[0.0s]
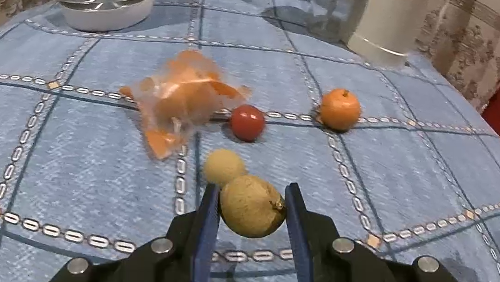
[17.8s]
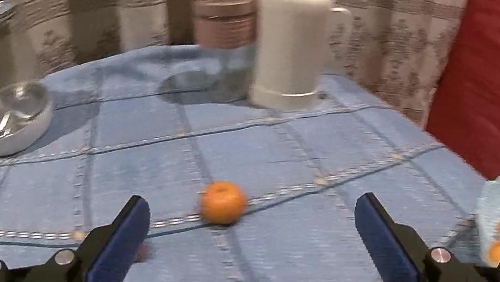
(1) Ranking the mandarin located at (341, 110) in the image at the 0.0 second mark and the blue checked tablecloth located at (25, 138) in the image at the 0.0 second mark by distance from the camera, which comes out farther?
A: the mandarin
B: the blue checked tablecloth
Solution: A: the mandarin
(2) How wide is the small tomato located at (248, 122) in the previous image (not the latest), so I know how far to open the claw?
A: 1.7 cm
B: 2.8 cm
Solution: B: 2.8 cm
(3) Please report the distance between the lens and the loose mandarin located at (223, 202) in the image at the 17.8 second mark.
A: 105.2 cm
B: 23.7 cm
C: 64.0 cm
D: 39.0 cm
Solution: B: 23.7 cm
